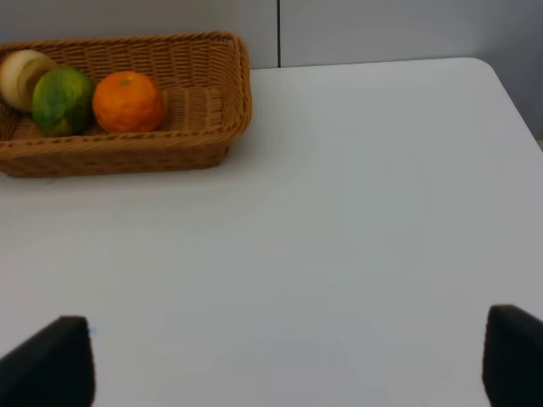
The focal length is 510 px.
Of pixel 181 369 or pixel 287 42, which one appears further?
pixel 287 42

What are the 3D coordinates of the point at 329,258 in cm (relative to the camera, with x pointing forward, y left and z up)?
(46.2, -5.4, -4.6)

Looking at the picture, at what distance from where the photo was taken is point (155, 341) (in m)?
0.412

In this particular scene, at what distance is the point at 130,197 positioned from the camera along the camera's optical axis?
0.523 meters

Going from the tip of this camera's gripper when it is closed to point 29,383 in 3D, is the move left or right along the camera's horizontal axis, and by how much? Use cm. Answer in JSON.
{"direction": "left", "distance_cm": 4.8}

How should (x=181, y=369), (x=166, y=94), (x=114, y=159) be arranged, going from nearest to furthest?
1. (x=181, y=369)
2. (x=114, y=159)
3. (x=166, y=94)

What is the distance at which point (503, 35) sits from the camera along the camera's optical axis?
653mm

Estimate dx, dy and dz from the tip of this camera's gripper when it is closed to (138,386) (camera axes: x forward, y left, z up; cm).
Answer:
(26.8, 10.3, -10.4)

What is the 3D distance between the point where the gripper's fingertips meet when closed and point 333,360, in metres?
0.293

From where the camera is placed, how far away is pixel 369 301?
0.430 meters

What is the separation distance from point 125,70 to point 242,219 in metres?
0.254

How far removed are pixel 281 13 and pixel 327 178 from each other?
225 millimetres

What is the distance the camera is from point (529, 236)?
47.1 centimetres

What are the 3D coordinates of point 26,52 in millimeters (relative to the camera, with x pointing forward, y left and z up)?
(564, 265, 169)

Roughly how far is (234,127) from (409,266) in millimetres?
208

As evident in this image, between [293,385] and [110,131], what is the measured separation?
0.323 meters

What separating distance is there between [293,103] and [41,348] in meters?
0.549

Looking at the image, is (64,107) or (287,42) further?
(287,42)

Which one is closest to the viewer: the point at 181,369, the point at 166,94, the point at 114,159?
the point at 181,369

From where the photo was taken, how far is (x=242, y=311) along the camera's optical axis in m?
0.428

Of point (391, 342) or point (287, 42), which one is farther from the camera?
point (287, 42)

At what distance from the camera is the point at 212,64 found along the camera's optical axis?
2.018 feet

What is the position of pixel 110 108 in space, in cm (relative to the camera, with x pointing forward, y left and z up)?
(52.6, 16.3, 10.0)

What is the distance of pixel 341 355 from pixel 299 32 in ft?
1.342

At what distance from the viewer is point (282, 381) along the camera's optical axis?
386 mm

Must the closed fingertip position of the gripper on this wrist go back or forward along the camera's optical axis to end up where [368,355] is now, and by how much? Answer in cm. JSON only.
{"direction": "forward", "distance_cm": 27.8}

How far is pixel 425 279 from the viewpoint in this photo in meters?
0.444
